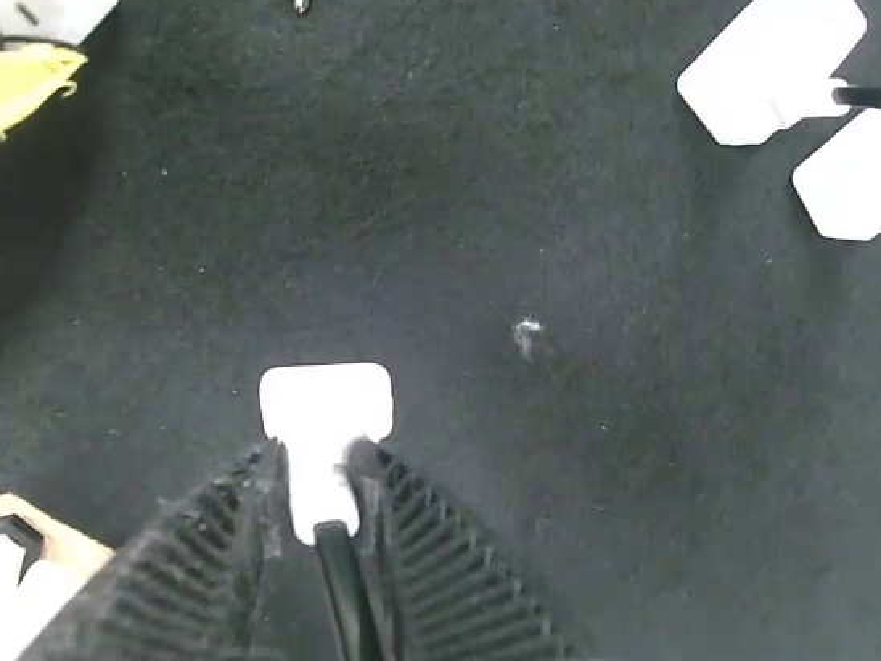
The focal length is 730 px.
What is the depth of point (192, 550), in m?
0.102
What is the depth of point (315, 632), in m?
0.267
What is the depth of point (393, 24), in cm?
21.8
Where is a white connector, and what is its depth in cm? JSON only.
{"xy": [327, 407], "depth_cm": 13.8}
